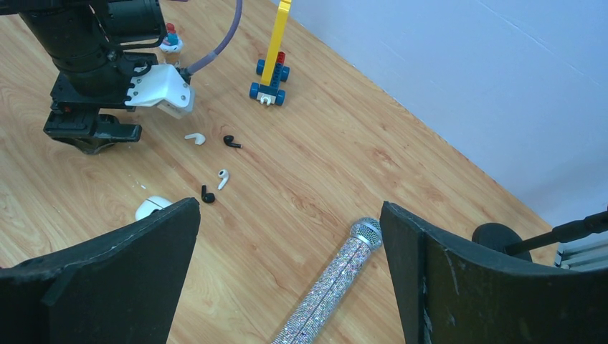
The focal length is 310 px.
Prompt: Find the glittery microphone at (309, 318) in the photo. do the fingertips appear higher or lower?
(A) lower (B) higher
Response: B

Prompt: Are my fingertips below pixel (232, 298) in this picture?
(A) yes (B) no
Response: B

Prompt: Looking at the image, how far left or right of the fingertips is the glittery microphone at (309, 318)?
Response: Right 0.016m.

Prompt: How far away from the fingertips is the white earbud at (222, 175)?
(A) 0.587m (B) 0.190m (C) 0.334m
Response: C

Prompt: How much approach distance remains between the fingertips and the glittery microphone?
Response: 0.018m.

